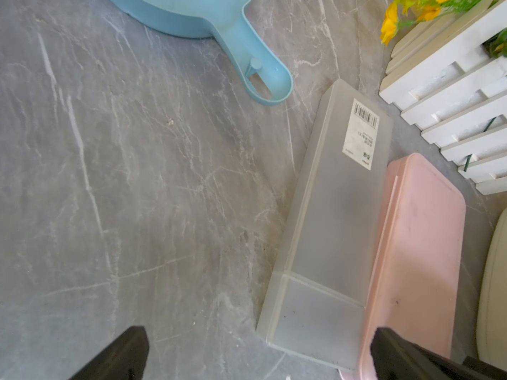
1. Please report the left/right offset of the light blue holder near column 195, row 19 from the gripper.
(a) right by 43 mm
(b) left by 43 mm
(b)
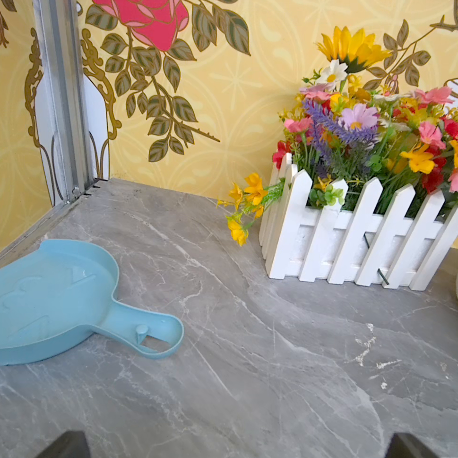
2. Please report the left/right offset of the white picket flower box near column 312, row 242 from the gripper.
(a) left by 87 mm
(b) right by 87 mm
(b)
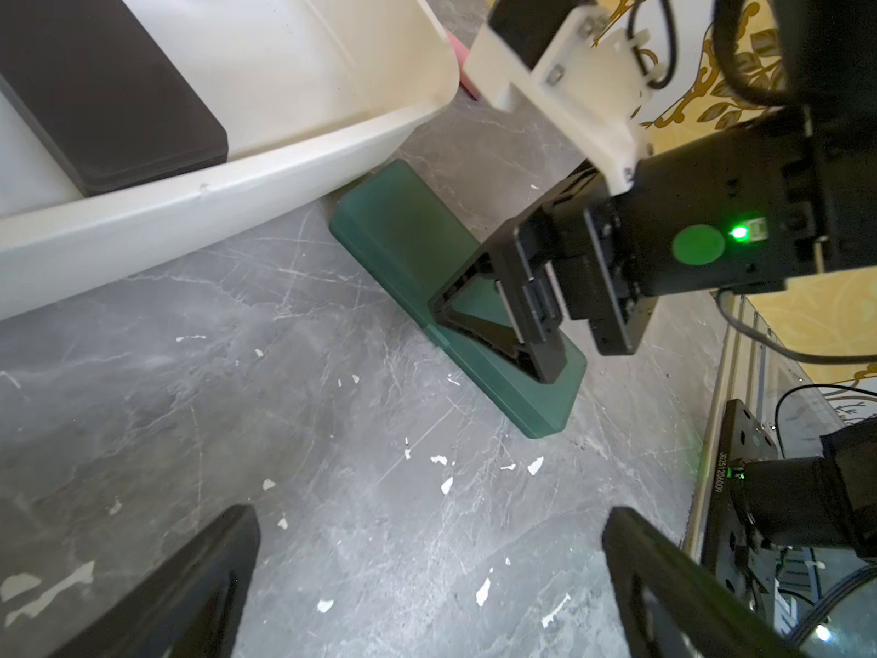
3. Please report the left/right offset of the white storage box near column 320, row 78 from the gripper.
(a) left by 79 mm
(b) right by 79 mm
(a)
